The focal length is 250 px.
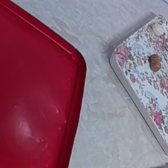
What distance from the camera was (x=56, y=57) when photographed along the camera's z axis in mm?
299

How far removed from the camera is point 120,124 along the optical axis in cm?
33.6

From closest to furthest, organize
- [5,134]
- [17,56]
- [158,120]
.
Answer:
[5,134]
[17,56]
[158,120]

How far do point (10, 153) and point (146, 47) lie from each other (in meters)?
0.342

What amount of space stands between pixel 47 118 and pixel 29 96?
0.030 m

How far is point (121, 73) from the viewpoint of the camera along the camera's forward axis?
36.8 centimetres

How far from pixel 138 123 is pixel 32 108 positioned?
0.588 feet

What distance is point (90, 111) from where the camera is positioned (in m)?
0.306

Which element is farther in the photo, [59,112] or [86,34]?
[86,34]

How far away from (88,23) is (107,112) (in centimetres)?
14.0

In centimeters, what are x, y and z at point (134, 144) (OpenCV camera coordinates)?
(7.1, 8.6, 34.0)

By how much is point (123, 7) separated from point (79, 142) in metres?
0.306

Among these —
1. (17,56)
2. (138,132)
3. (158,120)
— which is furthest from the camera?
(158,120)

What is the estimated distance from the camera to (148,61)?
1.485 ft

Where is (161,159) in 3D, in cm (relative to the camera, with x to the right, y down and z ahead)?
(12.1, 12.0, 37.2)

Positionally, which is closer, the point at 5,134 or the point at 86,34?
the point at 5,134

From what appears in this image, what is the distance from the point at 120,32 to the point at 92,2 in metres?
0.072

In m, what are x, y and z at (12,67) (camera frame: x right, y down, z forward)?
(-0.074, -0.017, 0.250)

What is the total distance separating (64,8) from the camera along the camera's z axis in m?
0.349

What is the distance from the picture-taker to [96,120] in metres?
0.308

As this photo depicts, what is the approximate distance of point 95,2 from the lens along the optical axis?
1.349ft

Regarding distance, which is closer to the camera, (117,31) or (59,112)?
(59,112)

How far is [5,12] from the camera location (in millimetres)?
268
